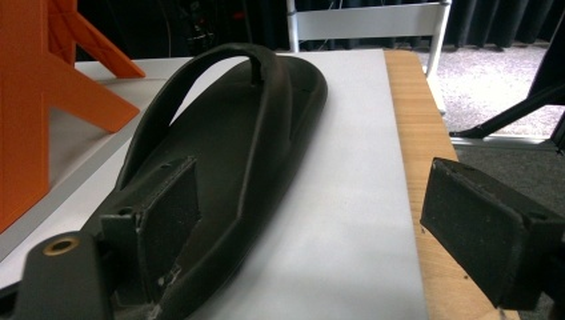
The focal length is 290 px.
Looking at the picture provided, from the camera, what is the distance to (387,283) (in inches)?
5.35

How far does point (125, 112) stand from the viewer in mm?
257

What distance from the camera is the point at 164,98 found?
204 millimetres

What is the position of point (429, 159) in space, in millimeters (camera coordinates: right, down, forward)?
(115, 0, 224)

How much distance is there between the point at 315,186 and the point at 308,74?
13.0 centimetres

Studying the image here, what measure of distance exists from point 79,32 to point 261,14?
5.774 feet

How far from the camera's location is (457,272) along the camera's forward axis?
152mm

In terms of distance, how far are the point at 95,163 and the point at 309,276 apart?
190mm

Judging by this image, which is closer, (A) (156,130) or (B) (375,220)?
(B) (375,220)

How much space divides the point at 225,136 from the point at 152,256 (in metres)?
0.148

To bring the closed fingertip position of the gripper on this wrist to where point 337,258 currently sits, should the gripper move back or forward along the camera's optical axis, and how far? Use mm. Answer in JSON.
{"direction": "forward", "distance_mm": 36}

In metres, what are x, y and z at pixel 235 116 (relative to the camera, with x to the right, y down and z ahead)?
(-0.038, -0.035, 0.233)

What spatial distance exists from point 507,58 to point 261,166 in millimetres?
2013

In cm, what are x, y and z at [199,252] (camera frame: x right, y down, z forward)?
(-3.8, 4.2, 13.1)

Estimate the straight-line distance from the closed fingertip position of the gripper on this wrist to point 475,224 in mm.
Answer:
57

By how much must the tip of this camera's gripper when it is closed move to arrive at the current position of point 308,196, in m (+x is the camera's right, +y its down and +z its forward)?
(0.008, 0.017, 0.072)

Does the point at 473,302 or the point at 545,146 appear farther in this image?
the point at 545,146

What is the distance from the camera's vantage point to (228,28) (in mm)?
1955

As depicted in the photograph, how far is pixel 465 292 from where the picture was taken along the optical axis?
0.143m

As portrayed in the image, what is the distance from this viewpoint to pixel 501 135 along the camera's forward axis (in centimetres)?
109.3

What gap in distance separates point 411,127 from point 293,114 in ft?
0.377

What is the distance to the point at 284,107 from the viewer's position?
18.7cm

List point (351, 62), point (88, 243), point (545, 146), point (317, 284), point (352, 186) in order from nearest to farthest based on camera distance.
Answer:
point (88, 243) → point (317, 284) → point (352, 186) → point (351, 62) → point (545, 146)

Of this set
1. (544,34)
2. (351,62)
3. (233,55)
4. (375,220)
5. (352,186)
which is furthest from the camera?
(544,34)

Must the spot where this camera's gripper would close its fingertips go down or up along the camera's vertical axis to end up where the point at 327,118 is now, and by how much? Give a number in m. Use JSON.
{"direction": "up", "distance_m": 0.043}

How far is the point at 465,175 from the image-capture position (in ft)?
0.266

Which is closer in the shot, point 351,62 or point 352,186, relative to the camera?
point 352,186
